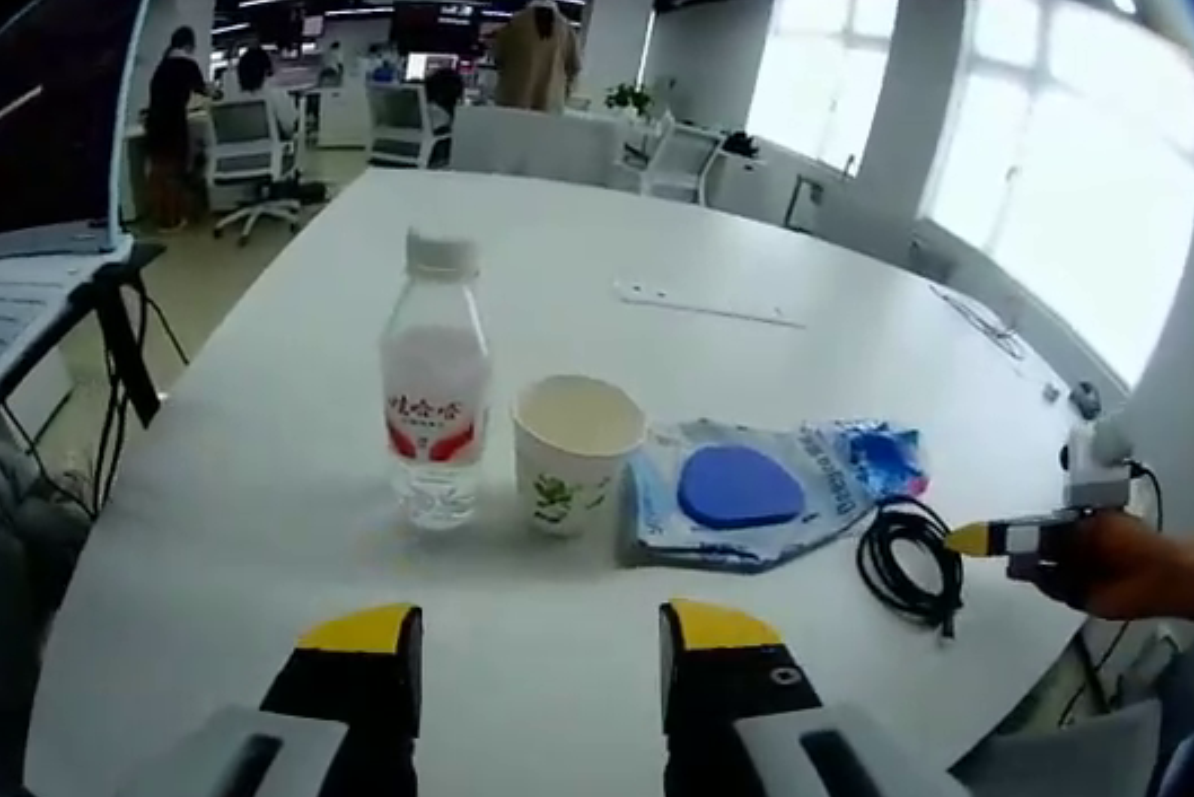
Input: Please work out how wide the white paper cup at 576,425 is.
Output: 0.061m
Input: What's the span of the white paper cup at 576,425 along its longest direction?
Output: 0.094m
